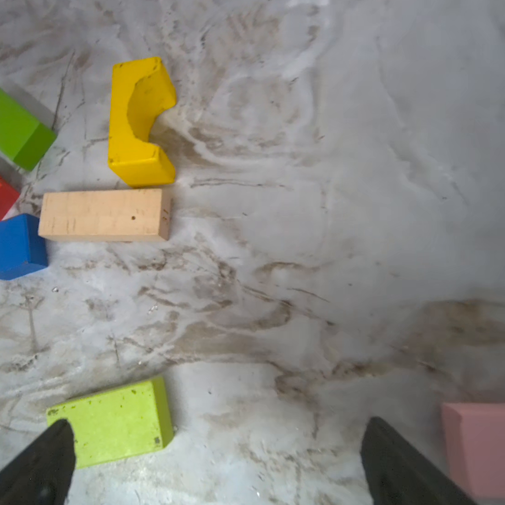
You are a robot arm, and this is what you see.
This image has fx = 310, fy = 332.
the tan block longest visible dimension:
7.7 centimeters
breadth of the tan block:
2.7 centimeters
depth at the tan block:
17.5 centimeters
